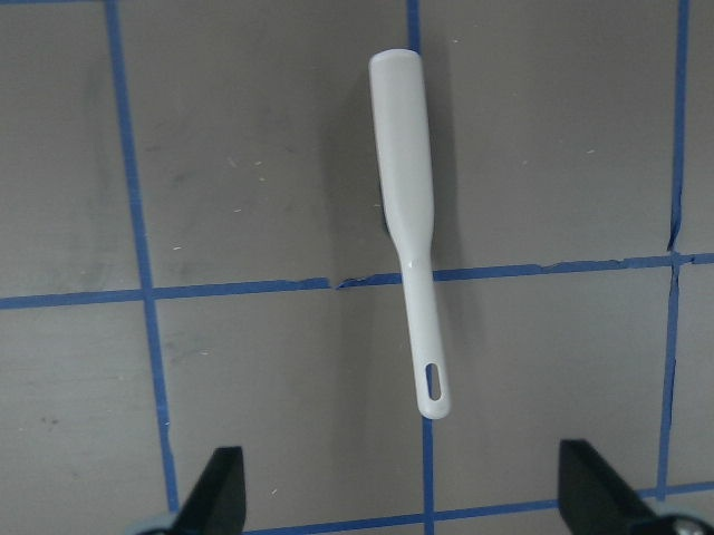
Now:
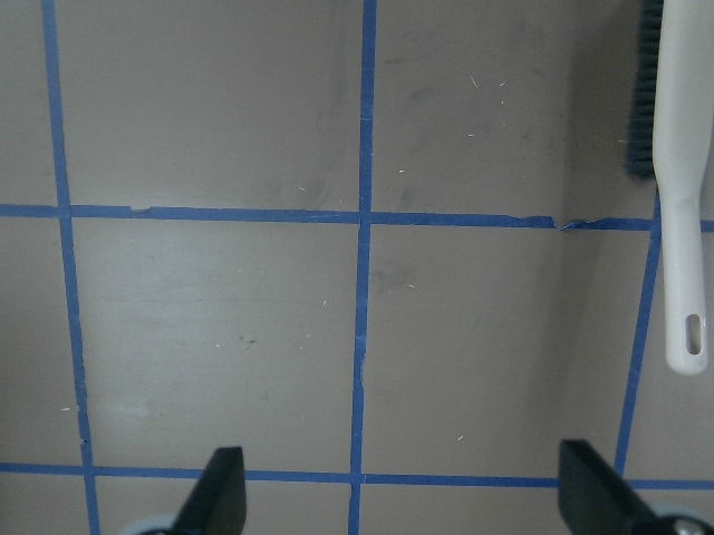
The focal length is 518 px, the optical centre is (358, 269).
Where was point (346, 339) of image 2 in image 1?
[147, 410]
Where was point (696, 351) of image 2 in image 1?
[437, 397]
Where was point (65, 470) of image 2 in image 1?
out of view
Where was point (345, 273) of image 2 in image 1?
[137, 348]
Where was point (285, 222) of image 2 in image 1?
[70, 305]
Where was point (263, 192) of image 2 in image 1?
[44, 279]
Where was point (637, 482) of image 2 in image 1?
[447, 512]
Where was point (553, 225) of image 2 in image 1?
[328, 285]
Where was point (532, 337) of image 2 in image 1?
[326, 389]
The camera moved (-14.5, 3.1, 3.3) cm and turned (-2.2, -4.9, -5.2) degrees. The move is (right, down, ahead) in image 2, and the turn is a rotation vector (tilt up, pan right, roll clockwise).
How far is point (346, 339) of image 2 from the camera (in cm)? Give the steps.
In image 1: (147, 410)
Lens distortion: small
Corrected for the turn = (147, 410) rotated by (2.2, 4.9, 5.2) degrees = (188, 368)
Parallax in x = 188 - 346 = -158 px
Pixels from centre = 188 - 358 = -170 px
Depth = (focal length * move right - pixels from centre * move ahead) / parallax = (518 * (-14.5) - (-170) * 3.3) / (-158) = (-7511 - (-561)) / (-158) = -6950 / (-158) = 44.0 cm
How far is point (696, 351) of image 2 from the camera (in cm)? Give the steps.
In image 1: (437, 397)
Lens distortion: small
Corrected for the turn = (437, 397) rotated by (2.2, 4.9, 5.2) degrees = (471, 387)
Parallax in x = 471 - 696 = -225 px
Pixels from centre = 471 - 358 = 113 px
Depth = (focal length * move right - pixels from centre * move ahead) / parallax = (518 * (-14.5) - 113 * 3.3) / (-225) = (-7511 - 372.9) / (-225) = -7883.9 / (-225) = 35.0 cm
